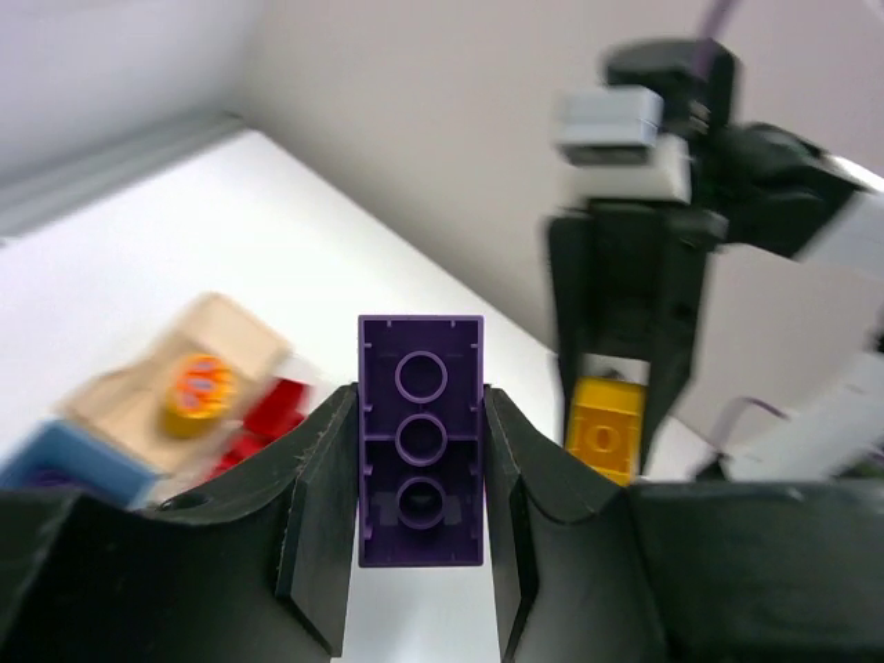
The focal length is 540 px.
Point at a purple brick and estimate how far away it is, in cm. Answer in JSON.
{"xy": [423, 456], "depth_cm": 13.6}
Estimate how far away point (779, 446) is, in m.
0.537
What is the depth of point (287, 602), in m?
0.074
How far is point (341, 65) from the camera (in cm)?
74.4
